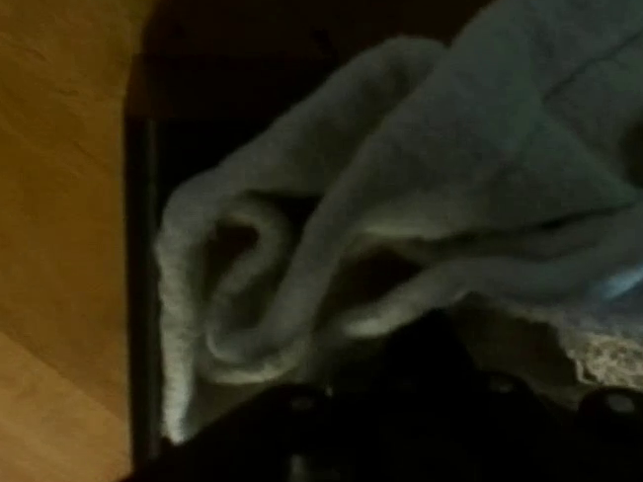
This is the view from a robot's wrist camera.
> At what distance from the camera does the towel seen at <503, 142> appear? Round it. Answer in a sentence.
Its depth is about 5 inches.
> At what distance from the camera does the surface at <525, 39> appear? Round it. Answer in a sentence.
Its depth is about 5 inches.
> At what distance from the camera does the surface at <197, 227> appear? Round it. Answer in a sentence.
Its depth is about 5 inches.
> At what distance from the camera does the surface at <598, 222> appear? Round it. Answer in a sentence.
Its depth is about 5 inches.
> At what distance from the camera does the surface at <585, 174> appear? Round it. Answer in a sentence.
Its depth is about 5 inches.
